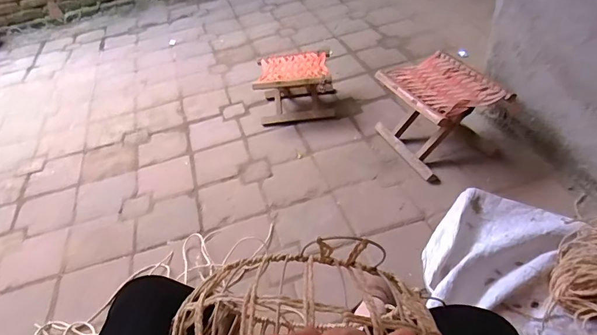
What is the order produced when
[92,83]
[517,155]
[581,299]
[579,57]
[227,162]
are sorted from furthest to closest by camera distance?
[92,83]
[227,162]
[517,155]
[579,57]
[581,299]

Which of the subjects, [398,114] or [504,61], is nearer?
[504,61]

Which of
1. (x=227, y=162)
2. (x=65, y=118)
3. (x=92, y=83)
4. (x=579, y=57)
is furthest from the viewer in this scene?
(x=92, y=83)

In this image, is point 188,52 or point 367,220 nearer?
point 367,220

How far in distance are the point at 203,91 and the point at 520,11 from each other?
1290 millimetres

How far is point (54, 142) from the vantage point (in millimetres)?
1674

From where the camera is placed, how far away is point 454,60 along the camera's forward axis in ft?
4.314

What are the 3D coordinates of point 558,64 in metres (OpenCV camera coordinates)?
(0.699, -0.279, 1.091)

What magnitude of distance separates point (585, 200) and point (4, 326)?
1.592 metres

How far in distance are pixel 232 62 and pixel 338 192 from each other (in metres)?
1.110

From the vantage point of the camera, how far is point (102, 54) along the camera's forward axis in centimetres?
242.1

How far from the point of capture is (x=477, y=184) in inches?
48.41

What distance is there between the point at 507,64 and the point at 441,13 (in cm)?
101.7

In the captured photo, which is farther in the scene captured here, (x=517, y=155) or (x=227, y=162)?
(x=227, y=162)

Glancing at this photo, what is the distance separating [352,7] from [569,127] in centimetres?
164.8

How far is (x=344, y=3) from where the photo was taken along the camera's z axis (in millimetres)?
2529

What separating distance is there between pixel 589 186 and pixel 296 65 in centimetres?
102.3

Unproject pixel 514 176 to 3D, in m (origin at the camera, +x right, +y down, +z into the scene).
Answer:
(0.658, 0.029, 1.230)

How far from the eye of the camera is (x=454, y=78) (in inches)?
49.08

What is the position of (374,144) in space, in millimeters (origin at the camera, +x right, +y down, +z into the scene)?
(268, -80, 1414)

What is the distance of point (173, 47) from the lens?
7.655 feet

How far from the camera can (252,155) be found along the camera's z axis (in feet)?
4.771

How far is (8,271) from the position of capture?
3.827 feet
